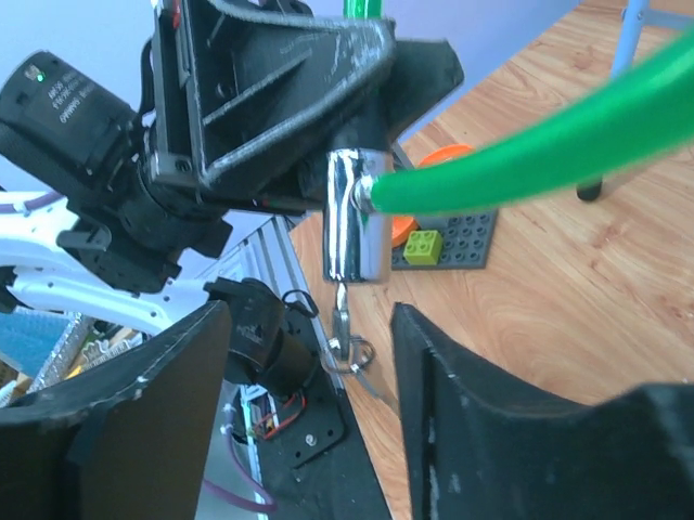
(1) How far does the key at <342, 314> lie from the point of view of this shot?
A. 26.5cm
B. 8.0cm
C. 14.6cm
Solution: C.
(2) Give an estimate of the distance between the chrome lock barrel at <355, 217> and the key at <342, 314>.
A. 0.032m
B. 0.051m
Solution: A.
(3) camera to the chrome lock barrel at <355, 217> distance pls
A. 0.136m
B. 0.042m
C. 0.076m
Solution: A.
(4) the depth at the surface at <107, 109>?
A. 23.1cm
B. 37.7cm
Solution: A.
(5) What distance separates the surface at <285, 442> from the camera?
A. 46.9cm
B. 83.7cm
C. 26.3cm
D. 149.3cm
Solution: A.
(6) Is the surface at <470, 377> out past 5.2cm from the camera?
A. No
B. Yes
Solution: B.
